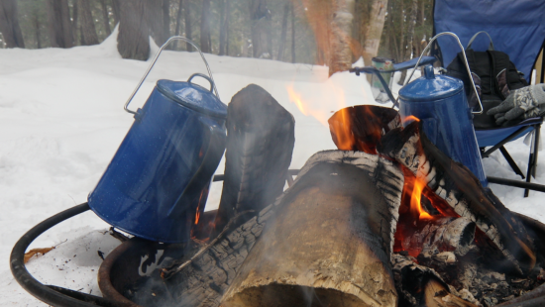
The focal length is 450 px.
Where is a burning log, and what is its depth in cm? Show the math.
Pixel: (461, 193)
Edge pixels: (393, 130), (534, 260)
Apparent size = √((534 − 393)² + (260 − 130)²) = 192 px
Real size ≈ 23.9 cm
Depth = focal length × real size ÷ apparent size = 450 × 23.9 ÷ 192 = 56.0 cm
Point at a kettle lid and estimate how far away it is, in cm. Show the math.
Pixel: (193, 97)
Edge pixels: (157, 82), (226, 112)
Apparent size = √((226 − 157)² + (112 − 82)²) = 75 px
Real size ≈ 10.6 cm
Depth = focal length × real size ÷ apparent size = 450 × 10.6 ÷ 75 = 63.6 cm
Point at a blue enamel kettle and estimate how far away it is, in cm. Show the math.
Pixel: (163, 161)
Edge pixels: (134, 235), (205, 60)
Apparent size = √((205 − 134)² + (235 − 60)²) = 189 px
Real size ≈ 26.1 cm
Depth = focal length × real size ÷ apparent size = 450 × 26.1 ÷ 189 = 62.1 cm
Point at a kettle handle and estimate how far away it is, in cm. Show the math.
Pixel: (202, 168)
Edge pixels: (174, 217), (221, 127)
Apparent size = √((221 − 174)² + (217 − 127)²) = 102 px
Real size ≈ 13.5 cm
Depth = focal length × real size ÷ apparent size = 450 × 13.5 ÷ 102 = 59.6 cm
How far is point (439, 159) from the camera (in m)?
0.560
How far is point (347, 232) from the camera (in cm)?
45.2
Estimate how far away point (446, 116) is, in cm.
75.1
